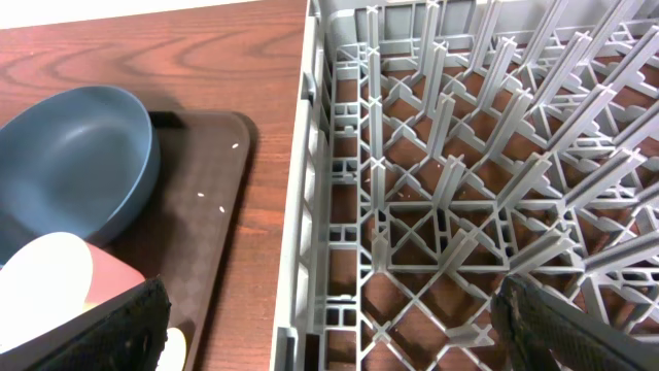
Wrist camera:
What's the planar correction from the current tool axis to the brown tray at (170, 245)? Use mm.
It's 152 mm left and 117 mm down in the gripper's frame.
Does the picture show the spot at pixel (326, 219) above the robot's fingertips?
Yes.
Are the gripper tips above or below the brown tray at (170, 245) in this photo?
In the photo, the gripper tips are below the brown tray at (170, 245).
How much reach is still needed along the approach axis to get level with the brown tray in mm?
196 mm ahead.
